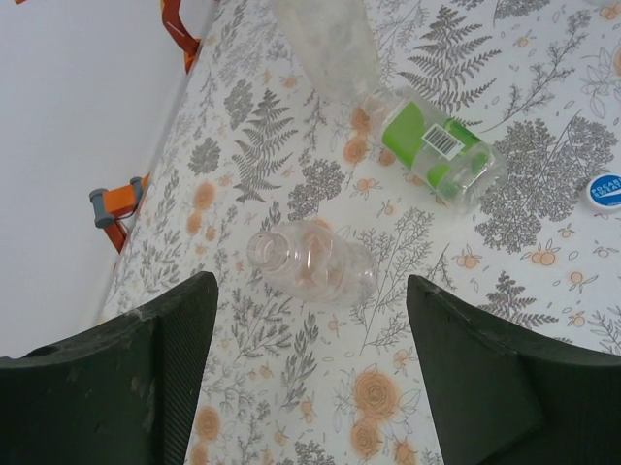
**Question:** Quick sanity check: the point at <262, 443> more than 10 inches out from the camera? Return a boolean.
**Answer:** True

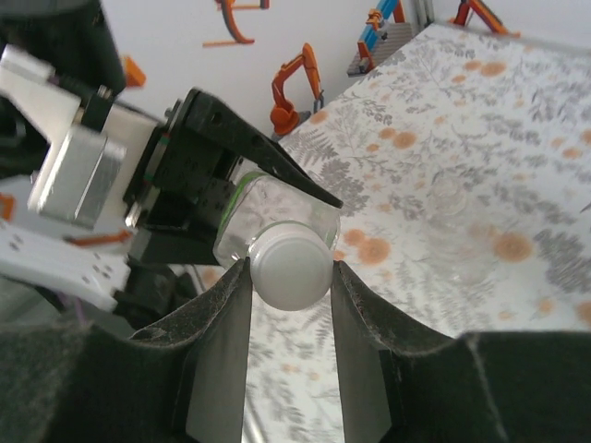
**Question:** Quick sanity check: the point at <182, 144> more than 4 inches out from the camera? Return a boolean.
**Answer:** True

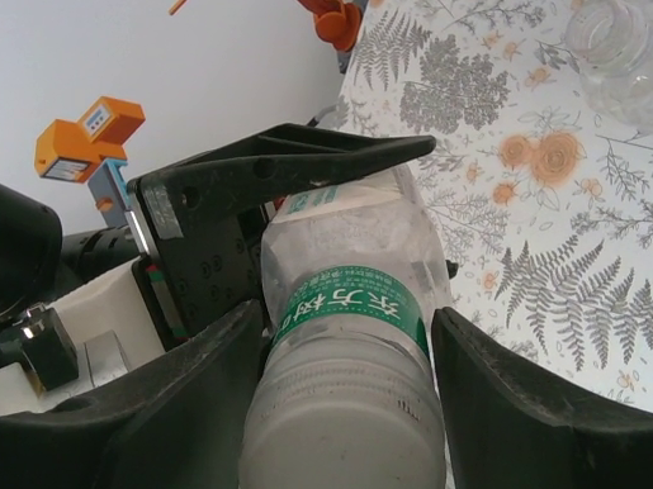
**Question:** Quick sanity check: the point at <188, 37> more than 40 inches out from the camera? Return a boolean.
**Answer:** False

